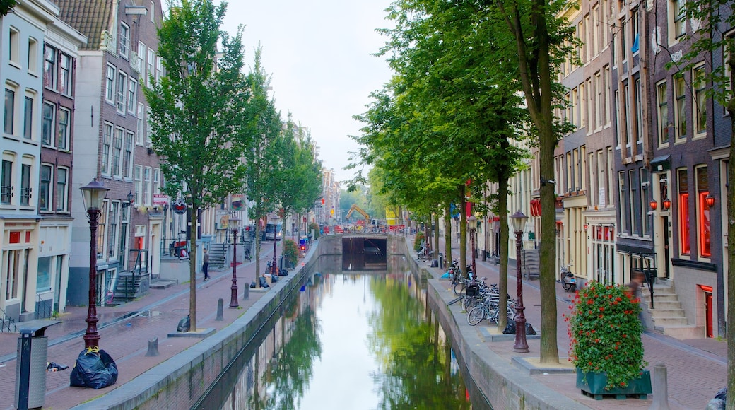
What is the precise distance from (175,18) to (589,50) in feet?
66.3

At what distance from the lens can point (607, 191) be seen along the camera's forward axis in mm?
29094

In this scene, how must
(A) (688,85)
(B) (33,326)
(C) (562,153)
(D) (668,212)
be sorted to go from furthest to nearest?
(C) (562,153)
(D) (668,212)
(A) (688,85)
(B) (33,326)

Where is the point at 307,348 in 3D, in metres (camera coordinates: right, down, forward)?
(-2.28, 5.47, 24.84)

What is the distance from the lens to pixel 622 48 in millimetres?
25578

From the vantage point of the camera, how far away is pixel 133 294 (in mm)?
29859

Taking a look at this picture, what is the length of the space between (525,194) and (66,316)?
3258 cm

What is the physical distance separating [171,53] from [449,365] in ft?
42.8

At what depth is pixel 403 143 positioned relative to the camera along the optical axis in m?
26.0

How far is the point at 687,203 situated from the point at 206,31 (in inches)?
635

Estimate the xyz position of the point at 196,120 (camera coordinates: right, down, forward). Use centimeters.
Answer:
(-543, -268, 2059)

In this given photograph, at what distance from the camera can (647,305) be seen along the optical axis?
67.6 ft

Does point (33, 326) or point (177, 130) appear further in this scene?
point (177, 130)

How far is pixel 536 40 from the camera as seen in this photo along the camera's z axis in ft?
50.8

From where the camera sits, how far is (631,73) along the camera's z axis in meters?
24.4

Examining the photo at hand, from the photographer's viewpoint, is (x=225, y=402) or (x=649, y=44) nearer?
(x=225, y=402)

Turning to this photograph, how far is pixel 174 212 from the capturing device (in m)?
43.0

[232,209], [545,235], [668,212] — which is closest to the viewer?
[545,235]

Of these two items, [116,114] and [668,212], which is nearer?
[668,212]

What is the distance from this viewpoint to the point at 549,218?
46.6 ft

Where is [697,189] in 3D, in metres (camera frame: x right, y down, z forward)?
(10.06, -0.49, 19.83)

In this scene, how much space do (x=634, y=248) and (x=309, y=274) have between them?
33956 millimetres

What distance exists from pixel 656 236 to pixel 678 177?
2.67 metres
